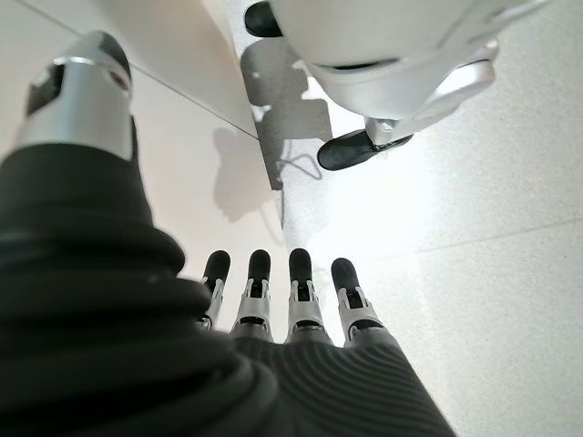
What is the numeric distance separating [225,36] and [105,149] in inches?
17.72

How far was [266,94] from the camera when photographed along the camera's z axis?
57.0cm

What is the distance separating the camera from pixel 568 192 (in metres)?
0.502

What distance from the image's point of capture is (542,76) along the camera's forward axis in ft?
1.604

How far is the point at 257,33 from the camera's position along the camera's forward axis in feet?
1.809

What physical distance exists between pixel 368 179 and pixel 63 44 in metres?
0.504

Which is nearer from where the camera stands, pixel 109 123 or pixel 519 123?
pixel 109 123

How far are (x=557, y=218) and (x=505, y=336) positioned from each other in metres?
0.234

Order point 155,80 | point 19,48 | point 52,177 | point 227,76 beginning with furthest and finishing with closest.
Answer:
point 227,76 > point 155,80 > point 19,48 > point 52,177

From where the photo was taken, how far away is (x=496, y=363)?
1.817ft

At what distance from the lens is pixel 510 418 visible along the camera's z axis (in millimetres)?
560

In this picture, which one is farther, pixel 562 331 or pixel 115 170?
pixel 562 331

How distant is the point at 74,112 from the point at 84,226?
2.7 cm

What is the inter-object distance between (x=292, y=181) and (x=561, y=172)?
0.456 metres

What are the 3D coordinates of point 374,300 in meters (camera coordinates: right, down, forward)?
(0.202, 0.198, 0.574)

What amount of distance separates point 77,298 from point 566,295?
74.5cm

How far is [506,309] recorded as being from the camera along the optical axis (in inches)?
21.29

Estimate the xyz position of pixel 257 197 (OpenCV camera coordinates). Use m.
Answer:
(-0.023, -0.006, 0.415)

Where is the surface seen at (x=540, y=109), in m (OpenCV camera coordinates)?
(0.449, -0.154, 0.494)

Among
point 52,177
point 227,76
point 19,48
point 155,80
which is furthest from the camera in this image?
point 227,76

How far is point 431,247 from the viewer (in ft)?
1.796

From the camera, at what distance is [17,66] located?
0.110m
